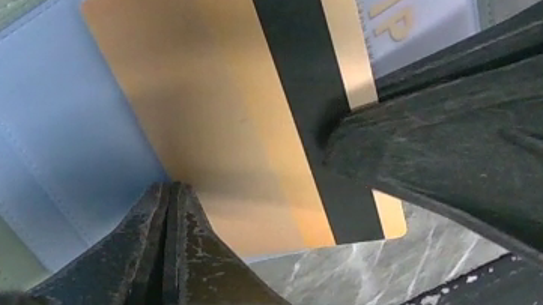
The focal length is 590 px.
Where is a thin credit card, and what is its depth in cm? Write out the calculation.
Position in the image: (236, 57)
Opposite edges: (149, 142), (371, 78)
Apparent size = √((371 − 149)² + (142 − 78)²) = 231 px
True size ≈ 5.3 cm
Distance from the camera = focal length × true size ÷ apparent size = 590 × 5.3 ÷ 231 = 13.5 cm
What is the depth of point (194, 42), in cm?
12.7
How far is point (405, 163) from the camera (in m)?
0.122
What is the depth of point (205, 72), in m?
0.131
